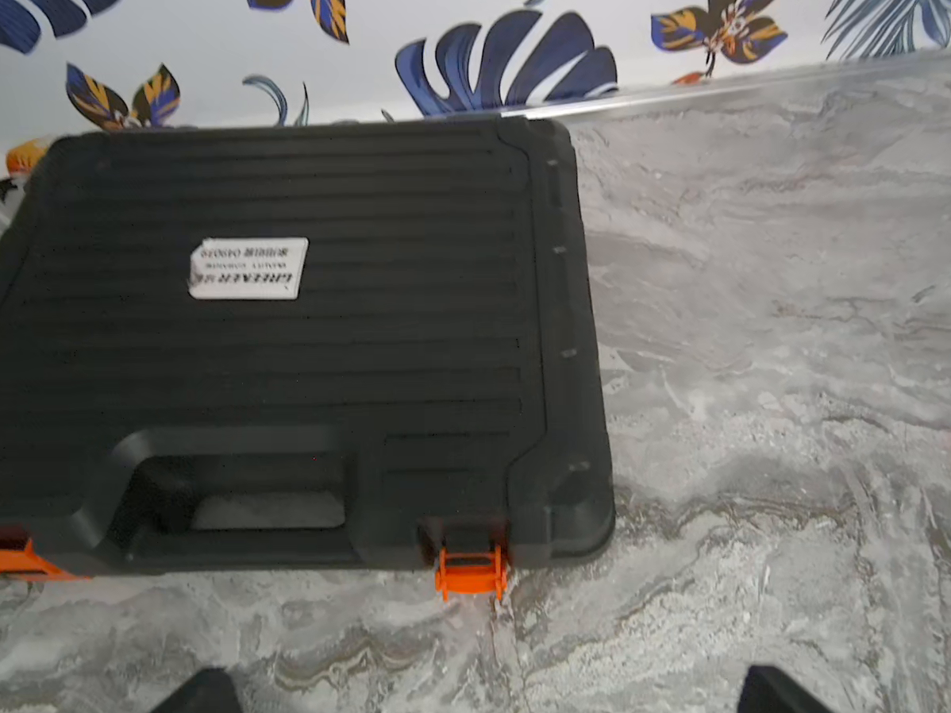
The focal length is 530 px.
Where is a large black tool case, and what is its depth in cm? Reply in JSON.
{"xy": [271, 359], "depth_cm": 27.8}
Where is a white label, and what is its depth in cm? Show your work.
Location: (233, 267)
Edge pixels: (190, 268), (302, 268)
Size in the image = 302 - 190 = 112 px
True size ≈ 6.6 cm
Depth = focal length · true size / size in the image = 530 · 6.6 / 112 = 31.2 cm
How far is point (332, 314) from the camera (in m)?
0.29
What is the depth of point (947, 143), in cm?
43.7
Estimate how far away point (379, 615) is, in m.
0.29
